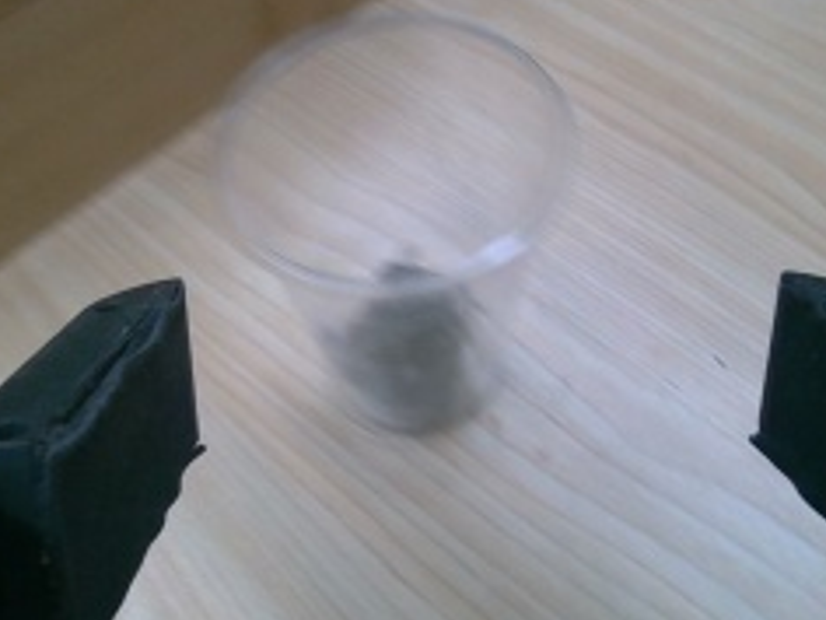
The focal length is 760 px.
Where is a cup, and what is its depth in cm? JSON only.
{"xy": [397, 131], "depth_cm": 17.2}
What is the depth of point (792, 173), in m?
0.26
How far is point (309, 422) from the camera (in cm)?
21.6
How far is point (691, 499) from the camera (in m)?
0.20
